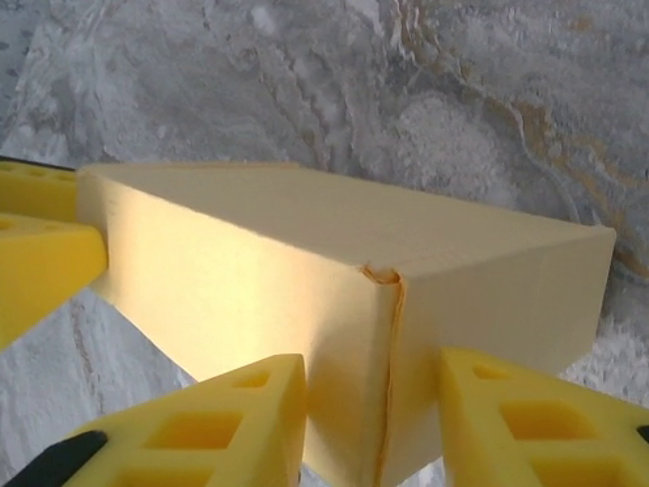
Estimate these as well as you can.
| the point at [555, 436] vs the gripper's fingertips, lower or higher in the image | Lower |
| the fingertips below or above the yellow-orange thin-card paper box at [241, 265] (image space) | Below |
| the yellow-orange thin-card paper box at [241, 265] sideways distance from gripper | Left 3 centimetres |
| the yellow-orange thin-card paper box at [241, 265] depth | 11 centimetres |
